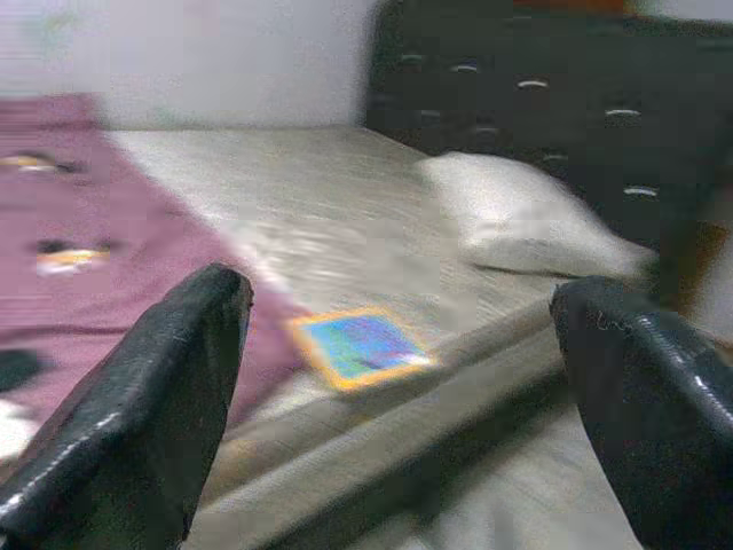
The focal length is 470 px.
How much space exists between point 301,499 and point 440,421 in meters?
0.265

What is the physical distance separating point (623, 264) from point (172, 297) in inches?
43.32

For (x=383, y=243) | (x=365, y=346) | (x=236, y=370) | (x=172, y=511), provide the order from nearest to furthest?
1. (x=172, y=511)
2. (x=236, y=370)
3. (x=365, y=346)
4. (x=383, y=243)

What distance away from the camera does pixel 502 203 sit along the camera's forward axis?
1.021 metres

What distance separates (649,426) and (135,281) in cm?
79.5

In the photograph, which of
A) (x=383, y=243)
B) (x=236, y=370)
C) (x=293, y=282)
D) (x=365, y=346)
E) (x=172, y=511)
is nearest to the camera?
(x=172, y=511)

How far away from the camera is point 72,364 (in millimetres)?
584

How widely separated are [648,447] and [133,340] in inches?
3.00

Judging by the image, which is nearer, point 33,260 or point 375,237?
point 33,260

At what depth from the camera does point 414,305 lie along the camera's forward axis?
0.856 m

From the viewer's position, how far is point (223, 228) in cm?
100.9

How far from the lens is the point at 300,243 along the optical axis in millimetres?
1003

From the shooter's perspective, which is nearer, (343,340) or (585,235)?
(343,340)

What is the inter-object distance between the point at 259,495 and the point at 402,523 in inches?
17.60

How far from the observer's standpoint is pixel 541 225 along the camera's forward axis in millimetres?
980

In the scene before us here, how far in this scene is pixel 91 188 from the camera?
1036 mm

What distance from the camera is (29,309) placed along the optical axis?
0.655 meters

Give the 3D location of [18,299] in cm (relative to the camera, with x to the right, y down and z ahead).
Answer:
(-49.8, 4.2, 67.5)

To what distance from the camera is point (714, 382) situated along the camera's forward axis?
6.1 cm

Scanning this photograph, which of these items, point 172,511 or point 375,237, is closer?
point 172,511

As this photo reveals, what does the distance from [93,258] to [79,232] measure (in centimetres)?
11.2

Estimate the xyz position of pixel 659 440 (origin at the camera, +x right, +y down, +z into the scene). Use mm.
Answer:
(41, 24, 67)

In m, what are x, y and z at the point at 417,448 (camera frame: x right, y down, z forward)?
(0.082, 0.297, 0.789)
